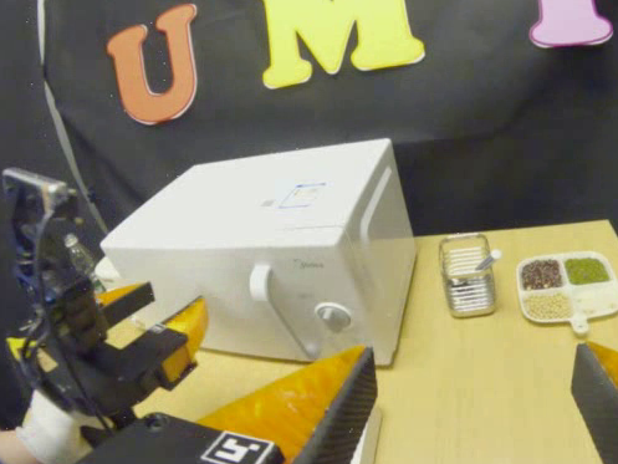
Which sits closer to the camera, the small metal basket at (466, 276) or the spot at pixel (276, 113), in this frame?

The small metal basket at (466, 276), I think.

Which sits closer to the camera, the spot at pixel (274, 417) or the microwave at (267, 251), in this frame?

The spot at pixel (274, 417), I think.

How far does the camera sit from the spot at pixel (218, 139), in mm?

Depth: 972 mm.

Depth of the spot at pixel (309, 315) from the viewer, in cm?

It's 48.6 cm away.

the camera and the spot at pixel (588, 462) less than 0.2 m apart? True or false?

False.

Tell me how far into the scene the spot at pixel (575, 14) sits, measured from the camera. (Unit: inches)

Somewhere near 19.9 in.

